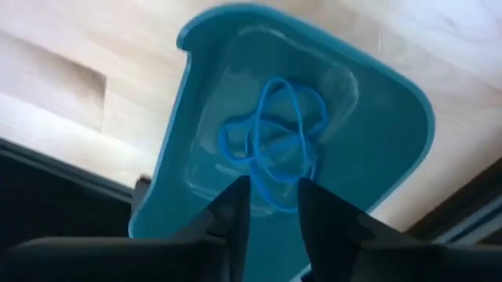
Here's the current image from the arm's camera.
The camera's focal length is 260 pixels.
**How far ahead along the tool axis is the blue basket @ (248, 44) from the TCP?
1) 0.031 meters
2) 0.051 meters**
2

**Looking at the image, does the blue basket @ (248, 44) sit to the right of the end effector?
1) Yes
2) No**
2

